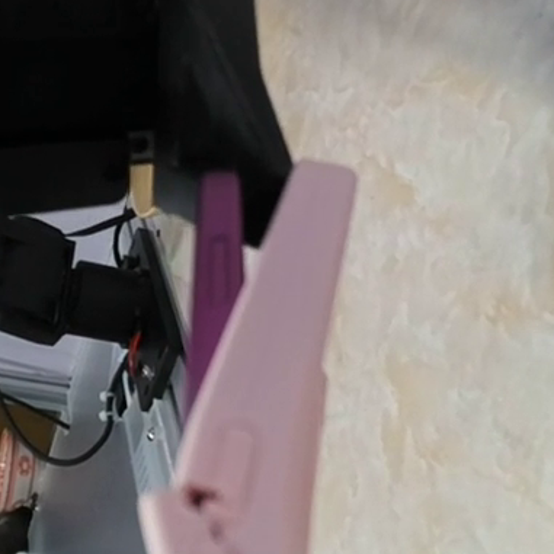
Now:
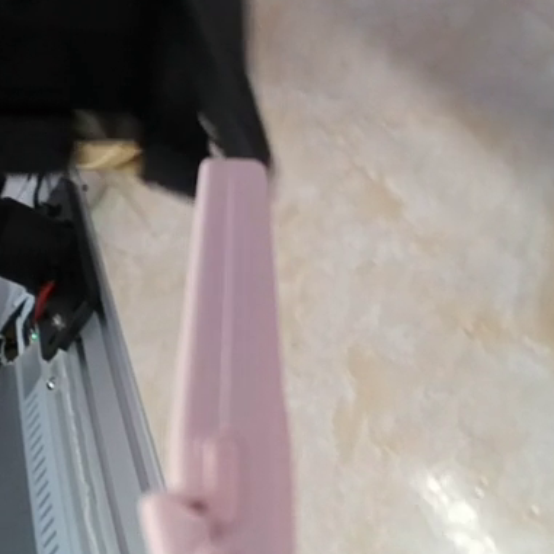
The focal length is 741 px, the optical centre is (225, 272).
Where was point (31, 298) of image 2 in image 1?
[128, 353]
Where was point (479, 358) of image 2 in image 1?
[504, 345]
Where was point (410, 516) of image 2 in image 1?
[461, 534]
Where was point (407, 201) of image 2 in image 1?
[416, 183]
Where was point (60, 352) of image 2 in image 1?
[155, 402]
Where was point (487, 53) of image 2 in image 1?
[465, 0]
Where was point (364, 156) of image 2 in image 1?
[372, 144]
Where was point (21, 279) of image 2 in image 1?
[112, 336]
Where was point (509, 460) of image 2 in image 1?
[547, 459]
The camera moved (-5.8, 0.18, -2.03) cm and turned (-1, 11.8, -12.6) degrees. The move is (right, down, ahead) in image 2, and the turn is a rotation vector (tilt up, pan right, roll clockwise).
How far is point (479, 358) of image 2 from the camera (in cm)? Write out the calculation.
Same point in image 1: (504, 345)
Lens distortion: too large to triangulate
Depth by eye ≈ 26.0 cm
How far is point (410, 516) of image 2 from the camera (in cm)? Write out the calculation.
Same point in image 1: (461, 534)
Lens distortion: too large to triangulate
Depth by eye ≈ 25.6 cm
